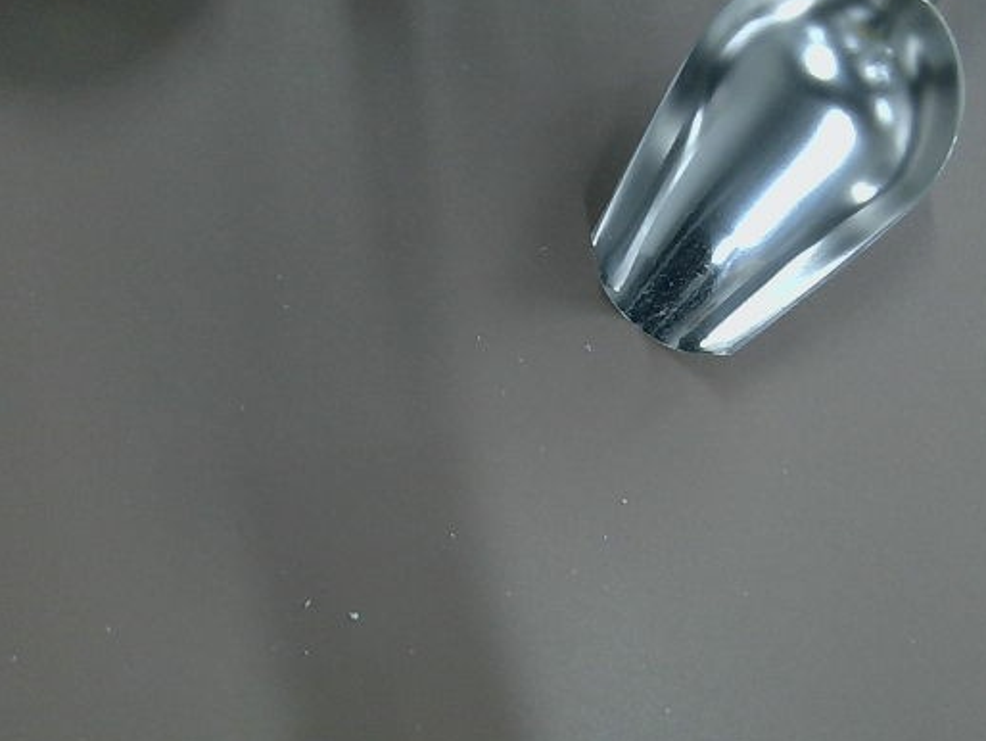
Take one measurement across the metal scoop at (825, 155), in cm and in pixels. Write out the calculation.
Real span ≈ 10.0 cm
Edges: (687, 55), (906, 214)
Span in pixels = √((906 − 687)² + (214 − 55)²) = 271 px
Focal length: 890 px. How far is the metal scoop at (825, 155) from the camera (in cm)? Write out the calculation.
Depth = focal length × real span ÷ span in pixels = 890 × 10.0 ÷ 271 = 32.8 cm
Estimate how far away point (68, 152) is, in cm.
35.6
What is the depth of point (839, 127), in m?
0.330
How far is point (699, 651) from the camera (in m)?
0.362
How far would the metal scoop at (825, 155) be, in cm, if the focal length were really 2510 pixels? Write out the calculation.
Depth = focal length × real span ÷ span in pixels = 2510 × 10.0 ÷ 271 = 92.6 cm
